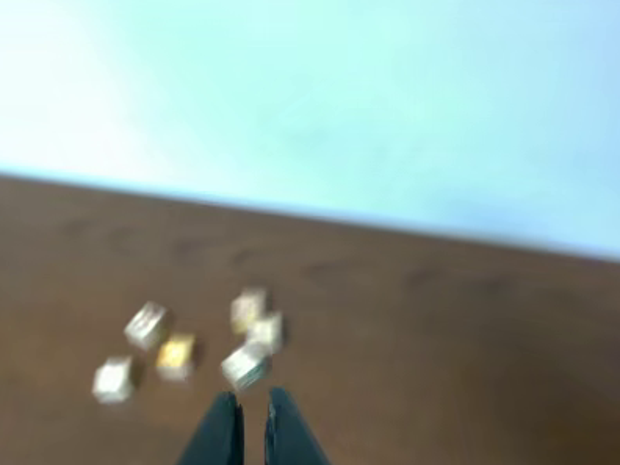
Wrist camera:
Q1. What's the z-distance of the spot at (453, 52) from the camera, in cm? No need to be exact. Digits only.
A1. 54

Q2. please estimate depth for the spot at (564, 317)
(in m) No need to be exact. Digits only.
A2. 0.63

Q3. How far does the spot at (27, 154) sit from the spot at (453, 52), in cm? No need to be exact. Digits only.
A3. 69

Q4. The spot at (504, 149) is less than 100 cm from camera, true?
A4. Yes

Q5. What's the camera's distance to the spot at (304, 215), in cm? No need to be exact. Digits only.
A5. 75

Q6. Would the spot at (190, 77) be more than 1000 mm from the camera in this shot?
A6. No

